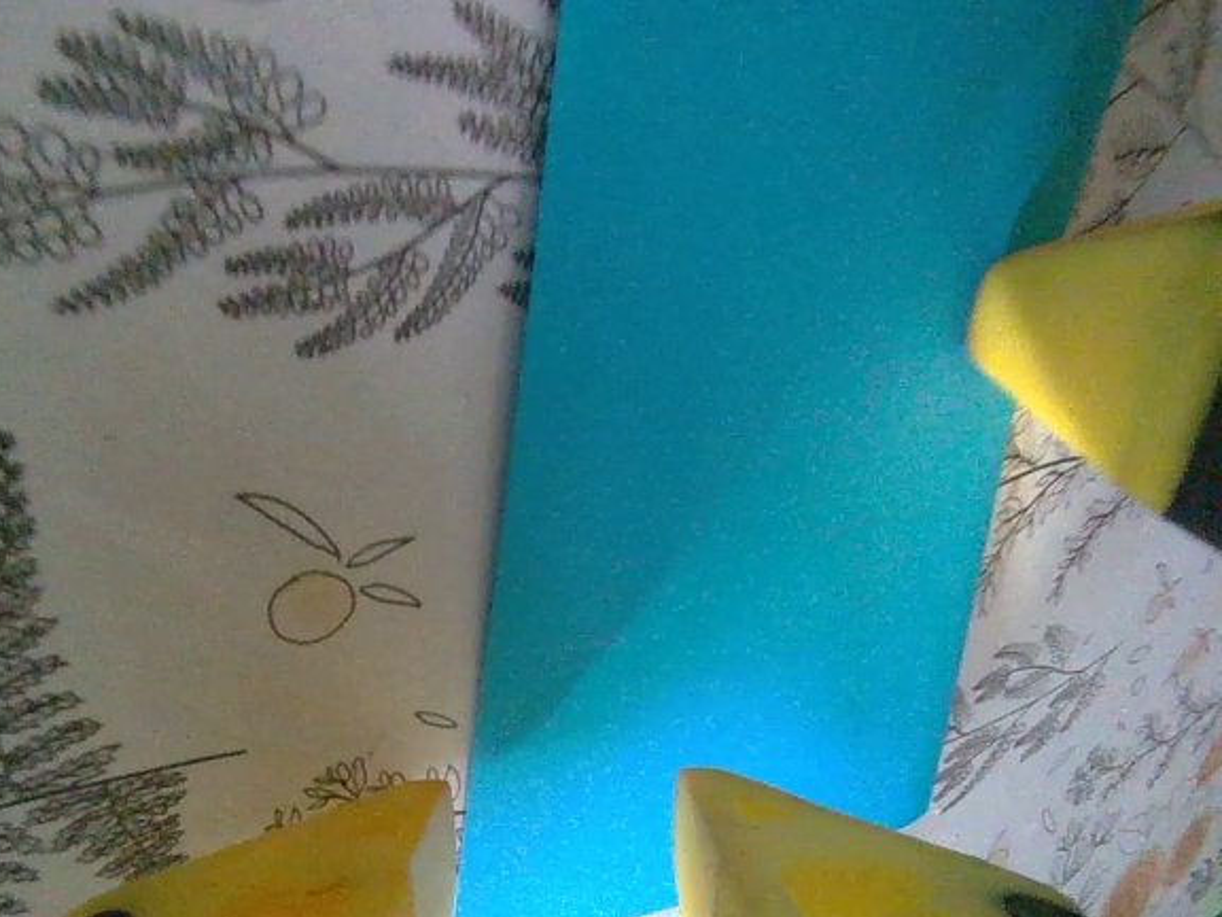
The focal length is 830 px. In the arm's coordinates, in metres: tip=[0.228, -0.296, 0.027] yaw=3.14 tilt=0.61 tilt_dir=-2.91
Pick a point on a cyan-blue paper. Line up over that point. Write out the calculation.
Cyan-blue paper: pixel (758, 440)
Where the gripper would land: (518, 768)
Gap right in the image ≈ 0.037 m
Gap up in the image ≈ 0.037 m
Image right, in the arm's axes = (cos(yaw), sin(yaw)) = (cos(3.14), sin(3.14)) = (-1.000, 0.002)
Image up, in the arm's axes = (-sin(yaw), cos(yaw)) = (-0.002, -1.000)
Move = gap right × image right + gap up × image up = 0.037 × (-1.000, 0.002) + 0.037 × (-0.002, -1.000) = (-0.037, -0.037) m
Target = tip + move = (0.228, -0.296) + (-0.037, -0.037) = (0.191, -0.333) m
Length of the move = √((-0.037)² + (-0.037)²) = 0.052 m
Lined up before the move (within 0.02 m)? 0.052 ≥ 0.02, so no
